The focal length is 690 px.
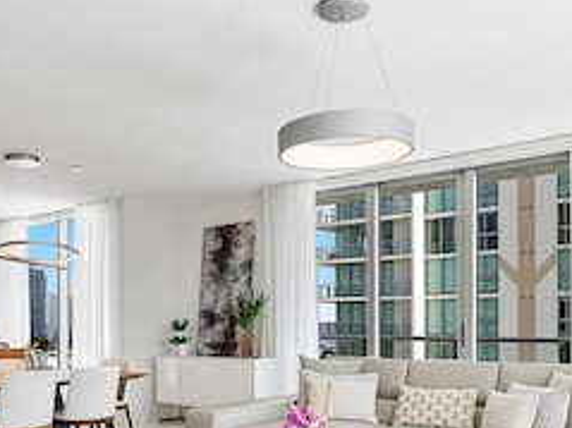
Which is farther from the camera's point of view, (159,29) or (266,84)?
(266,84)

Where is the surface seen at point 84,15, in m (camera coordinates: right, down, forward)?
(-0.90, -0.86, 3.14)

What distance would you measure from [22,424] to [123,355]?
9.94ft

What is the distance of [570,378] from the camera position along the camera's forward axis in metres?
4.41

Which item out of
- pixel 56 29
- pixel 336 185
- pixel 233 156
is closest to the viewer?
pixel 56 29

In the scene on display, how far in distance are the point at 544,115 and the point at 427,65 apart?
1.48 metres

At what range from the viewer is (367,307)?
6.91 m

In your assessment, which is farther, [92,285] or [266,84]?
[92,285]

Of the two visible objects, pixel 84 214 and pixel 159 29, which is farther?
pixel 84 214

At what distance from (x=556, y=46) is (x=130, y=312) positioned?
550 cm

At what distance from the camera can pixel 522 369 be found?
471 cm

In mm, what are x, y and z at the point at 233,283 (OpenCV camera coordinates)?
(-607, 806, 7691)

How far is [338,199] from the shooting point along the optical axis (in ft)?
24.0

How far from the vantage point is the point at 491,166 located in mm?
6255

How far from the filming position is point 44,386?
4.69 meters

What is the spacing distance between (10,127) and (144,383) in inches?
158

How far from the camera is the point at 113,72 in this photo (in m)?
3.86

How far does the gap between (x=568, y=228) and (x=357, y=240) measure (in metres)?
2.06

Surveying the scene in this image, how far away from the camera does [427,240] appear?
6705mm

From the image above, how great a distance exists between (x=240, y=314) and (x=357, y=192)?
176 cm

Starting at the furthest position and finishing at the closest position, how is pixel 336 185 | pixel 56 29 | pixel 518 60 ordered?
pixel 336 185
pixel 518 60
pixel 56 29

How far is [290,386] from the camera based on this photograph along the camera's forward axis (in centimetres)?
712

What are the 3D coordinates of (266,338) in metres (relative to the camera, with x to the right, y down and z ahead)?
(-0.22, 1.35, 7.24)
